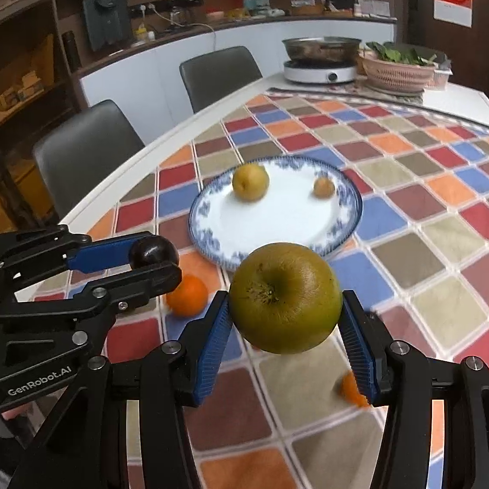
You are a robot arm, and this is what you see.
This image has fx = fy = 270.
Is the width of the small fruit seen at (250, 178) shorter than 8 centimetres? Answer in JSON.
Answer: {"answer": true}
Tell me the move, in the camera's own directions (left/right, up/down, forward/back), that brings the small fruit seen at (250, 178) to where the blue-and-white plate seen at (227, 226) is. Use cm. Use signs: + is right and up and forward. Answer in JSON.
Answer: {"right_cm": -2.8, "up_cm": -6.0, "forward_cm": -0.8}
